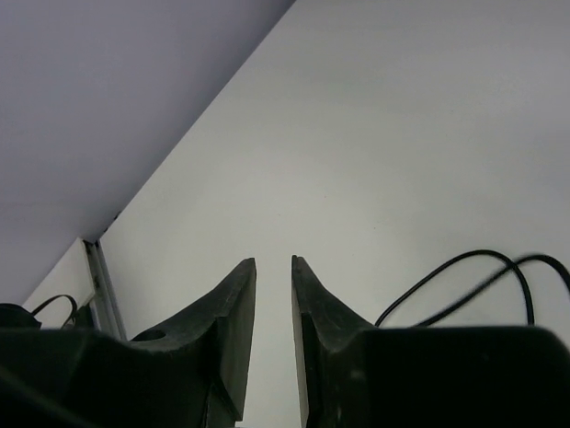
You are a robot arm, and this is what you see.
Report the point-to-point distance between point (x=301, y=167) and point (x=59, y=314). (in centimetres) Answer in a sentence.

It comes to 47 cm.

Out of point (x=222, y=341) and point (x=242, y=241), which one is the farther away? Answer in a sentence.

My answer is point (x=242, y=241).

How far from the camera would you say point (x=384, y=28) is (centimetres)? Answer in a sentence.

Its depth is about 44 cm.

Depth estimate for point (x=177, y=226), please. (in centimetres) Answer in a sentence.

That's 50 cm.

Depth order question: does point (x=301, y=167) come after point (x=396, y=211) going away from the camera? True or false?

True

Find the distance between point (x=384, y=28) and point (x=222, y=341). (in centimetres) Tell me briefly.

roughly 46 cm

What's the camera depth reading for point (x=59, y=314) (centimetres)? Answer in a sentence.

Its depth is about 58 cm.

